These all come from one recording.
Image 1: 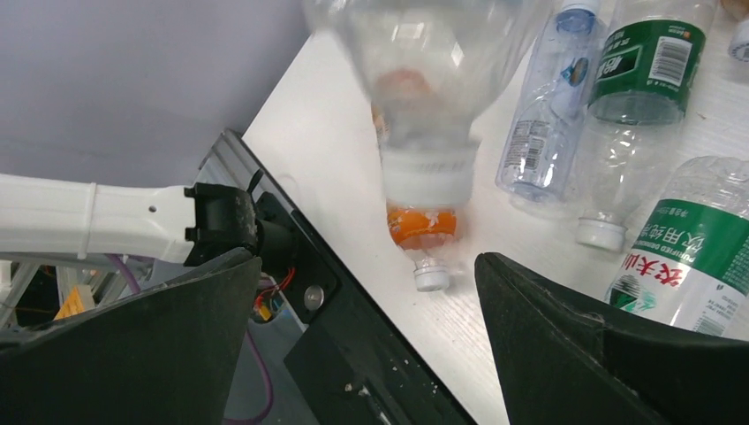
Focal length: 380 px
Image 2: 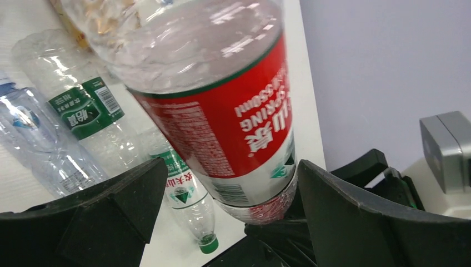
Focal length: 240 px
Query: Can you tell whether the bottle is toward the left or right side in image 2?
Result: left
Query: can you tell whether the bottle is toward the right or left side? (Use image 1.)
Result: right
